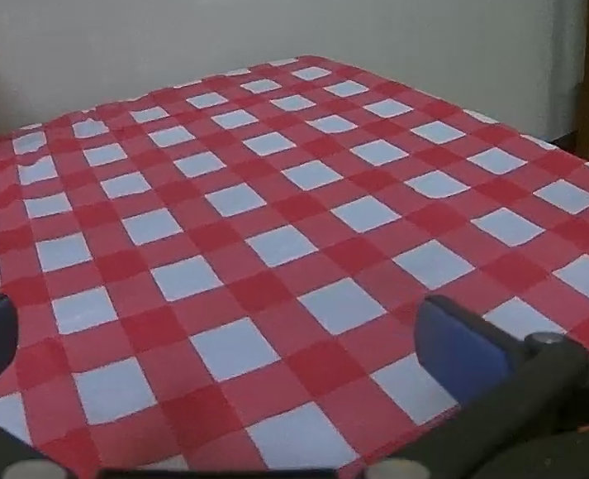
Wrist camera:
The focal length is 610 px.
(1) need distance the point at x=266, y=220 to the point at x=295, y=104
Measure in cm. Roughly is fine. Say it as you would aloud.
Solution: Nineteen centimetres
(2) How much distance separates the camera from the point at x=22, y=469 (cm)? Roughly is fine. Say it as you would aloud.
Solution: Six centimetres
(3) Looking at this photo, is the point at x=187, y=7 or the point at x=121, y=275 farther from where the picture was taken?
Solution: The point at x=187, y=7
